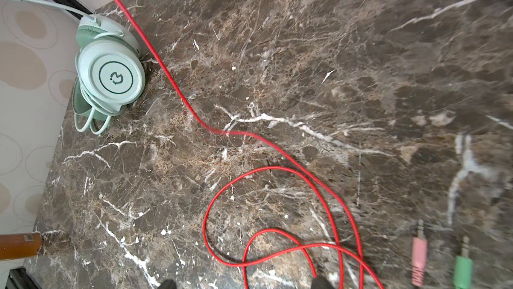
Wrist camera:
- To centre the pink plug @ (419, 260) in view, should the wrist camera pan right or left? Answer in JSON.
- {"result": "right"}
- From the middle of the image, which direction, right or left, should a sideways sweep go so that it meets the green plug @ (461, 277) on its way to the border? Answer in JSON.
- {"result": "right"}
